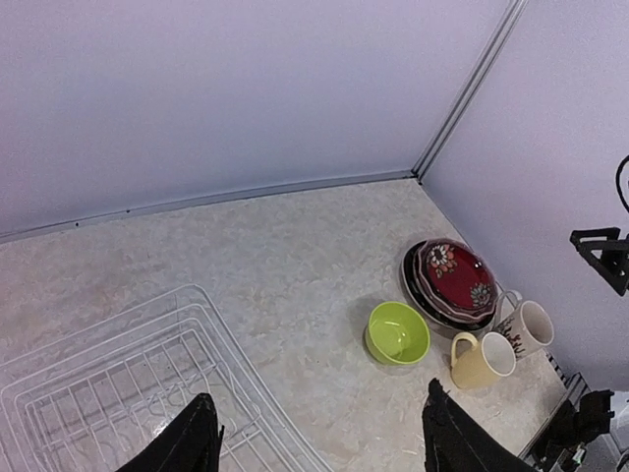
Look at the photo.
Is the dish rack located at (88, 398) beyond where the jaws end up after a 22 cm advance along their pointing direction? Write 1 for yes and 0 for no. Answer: 0
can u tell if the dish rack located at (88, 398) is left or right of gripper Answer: Relative to my fingers, the dish rack located at (88, 398) is on my left.
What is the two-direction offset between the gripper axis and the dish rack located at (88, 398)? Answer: The in-plane displacement from the gripper axis to the dish rack located at (88, 398) amounts to 30.5 cm left and 26.7 cm down.
